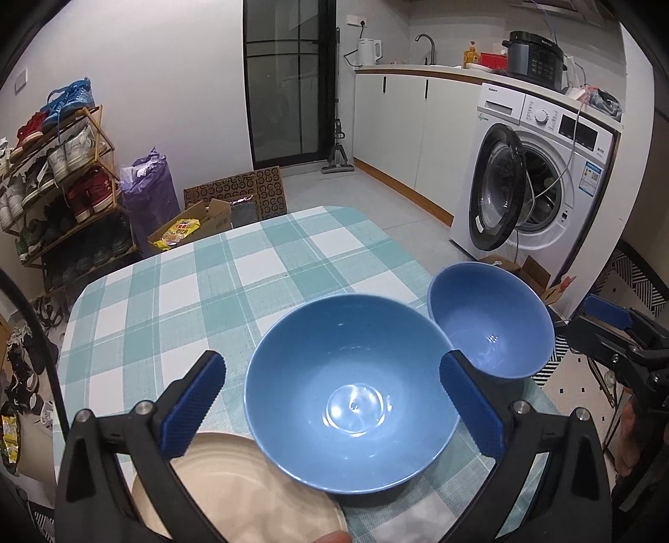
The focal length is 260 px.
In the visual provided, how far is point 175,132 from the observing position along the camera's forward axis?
840mm

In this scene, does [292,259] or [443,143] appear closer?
[292,259]

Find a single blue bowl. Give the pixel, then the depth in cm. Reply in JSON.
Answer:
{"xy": [489, 322], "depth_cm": 30.5}

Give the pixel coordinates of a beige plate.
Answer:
(234, 489)

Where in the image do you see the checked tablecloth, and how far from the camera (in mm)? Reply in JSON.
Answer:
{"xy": [209, 284], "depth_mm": 390}

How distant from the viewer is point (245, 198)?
3.606ft

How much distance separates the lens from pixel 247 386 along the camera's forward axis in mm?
179

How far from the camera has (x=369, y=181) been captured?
1844mm

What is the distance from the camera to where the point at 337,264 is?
42.7 centimetres

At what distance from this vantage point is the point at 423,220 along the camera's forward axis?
4.654 feet

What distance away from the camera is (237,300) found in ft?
1.200

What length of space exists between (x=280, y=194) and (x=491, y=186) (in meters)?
0.993

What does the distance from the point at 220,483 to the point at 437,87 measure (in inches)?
63.40

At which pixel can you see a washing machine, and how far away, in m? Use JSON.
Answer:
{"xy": [523, 188], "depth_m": 0.540}

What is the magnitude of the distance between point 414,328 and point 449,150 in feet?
4.226

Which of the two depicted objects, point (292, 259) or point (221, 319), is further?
point (292, 259)

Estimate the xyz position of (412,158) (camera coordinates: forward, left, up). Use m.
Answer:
(1.421, -0.490, 0.743)

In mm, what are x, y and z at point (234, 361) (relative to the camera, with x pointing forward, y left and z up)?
(290, 122, -104)

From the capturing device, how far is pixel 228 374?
0.276m

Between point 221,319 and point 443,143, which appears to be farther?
point 443,143

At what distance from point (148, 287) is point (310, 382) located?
35.8 centimetres
